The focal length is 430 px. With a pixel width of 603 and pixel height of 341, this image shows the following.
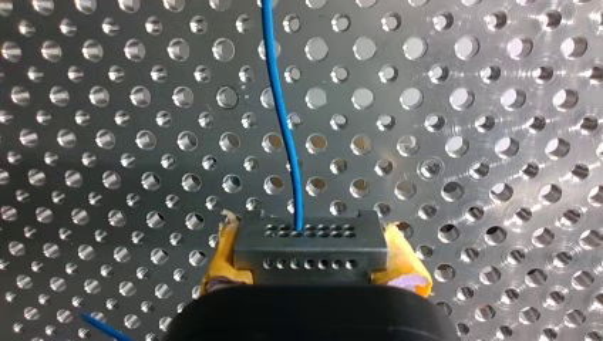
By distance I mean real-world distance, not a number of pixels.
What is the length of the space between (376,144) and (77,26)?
0.142 meters

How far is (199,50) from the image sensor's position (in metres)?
0.186

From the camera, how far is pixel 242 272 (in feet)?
0.403

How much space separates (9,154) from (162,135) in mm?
82

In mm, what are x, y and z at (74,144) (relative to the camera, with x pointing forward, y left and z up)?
(207, 110, 18)

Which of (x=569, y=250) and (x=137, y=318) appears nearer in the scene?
(x=569, y=250)

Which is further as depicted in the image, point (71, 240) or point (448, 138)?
point (71, 240)

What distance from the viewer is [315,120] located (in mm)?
188

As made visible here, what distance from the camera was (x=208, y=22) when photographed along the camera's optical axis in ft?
0.595

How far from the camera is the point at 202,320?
0.082 meters

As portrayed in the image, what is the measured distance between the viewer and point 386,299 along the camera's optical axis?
0.085 m

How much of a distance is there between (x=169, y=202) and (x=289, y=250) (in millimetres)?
110

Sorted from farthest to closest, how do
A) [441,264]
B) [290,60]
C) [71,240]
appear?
[71,240] → [441,264] → [290,60]

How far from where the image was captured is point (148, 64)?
0.625 ft

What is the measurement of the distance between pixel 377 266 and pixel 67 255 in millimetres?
179

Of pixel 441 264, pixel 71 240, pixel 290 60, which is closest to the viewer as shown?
pixel 290 60

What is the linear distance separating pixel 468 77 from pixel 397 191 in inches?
2.21

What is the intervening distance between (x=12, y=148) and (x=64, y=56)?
0.057 metres

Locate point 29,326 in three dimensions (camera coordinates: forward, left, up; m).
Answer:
(0.244, 0.156, -0.082)

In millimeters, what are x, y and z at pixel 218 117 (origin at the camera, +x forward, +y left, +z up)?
(194, 38, 30)

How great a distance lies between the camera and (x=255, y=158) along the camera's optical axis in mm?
197

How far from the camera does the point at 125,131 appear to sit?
0.201 metres
